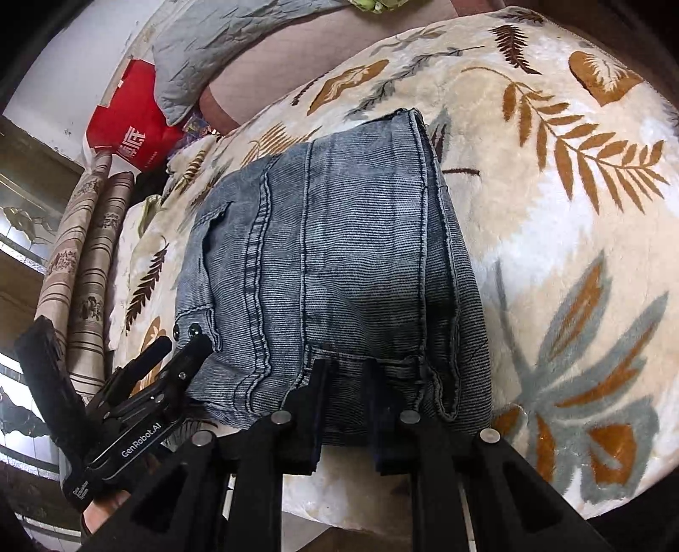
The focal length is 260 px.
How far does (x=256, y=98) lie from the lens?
484 millimetres

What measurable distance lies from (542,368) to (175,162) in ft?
3.025

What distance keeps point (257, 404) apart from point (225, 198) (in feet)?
0.531

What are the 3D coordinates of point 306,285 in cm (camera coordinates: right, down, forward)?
(-1.9, -0.7, 13.4)

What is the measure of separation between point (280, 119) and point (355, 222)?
1.220 feet

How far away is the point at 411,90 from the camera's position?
196 mm

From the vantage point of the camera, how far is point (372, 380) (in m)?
0.102

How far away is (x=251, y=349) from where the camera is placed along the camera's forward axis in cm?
14.8

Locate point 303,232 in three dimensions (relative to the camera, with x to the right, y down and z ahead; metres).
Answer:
(-0.022, -0.036, 0.139)

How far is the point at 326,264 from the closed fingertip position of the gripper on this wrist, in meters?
0.055

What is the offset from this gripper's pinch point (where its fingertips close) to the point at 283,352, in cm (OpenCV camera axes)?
(-3.4, -0.7, 0.9)

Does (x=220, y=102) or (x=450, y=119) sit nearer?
(x=450, y=119)

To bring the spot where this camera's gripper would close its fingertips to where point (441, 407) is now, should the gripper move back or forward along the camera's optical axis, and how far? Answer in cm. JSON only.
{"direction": "back", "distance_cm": 3.2}

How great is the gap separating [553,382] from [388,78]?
0.352 metres

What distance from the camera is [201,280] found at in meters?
0.172

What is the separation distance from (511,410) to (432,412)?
1.42 inches

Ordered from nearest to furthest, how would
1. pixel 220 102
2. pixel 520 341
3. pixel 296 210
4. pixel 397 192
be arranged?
pixel 520 341, pixel 397 192, pixel 296 210, pixel 220 102

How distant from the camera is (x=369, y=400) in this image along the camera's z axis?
91mm

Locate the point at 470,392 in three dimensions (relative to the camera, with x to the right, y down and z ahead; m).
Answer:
(0.052, 0.038, 0.093)

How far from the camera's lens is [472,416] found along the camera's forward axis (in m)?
0.090

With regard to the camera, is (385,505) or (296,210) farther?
(296,210)

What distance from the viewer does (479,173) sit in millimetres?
128

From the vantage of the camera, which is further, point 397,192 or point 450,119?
point 450,119

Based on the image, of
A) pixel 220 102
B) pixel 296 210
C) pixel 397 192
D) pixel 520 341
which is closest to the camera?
pixel 520 341

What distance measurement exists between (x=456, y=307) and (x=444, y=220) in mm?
40

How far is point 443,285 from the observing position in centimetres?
10.6

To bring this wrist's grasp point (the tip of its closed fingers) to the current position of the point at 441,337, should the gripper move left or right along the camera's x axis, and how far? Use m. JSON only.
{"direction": "right", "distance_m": 0.040}
